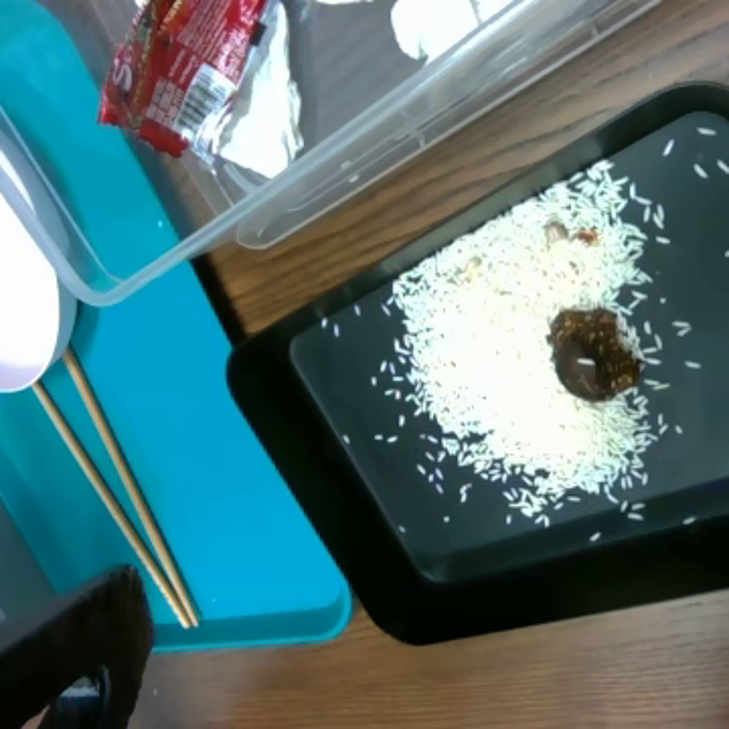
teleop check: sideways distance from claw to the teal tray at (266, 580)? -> With respect to the gripper tips, the lateral displacement of the teal tray is 5.2 inches to the left.
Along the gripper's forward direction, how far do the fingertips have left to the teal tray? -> Looking down the gripper's axis, the fingertips are behind the teal tray by 10.7 inches.
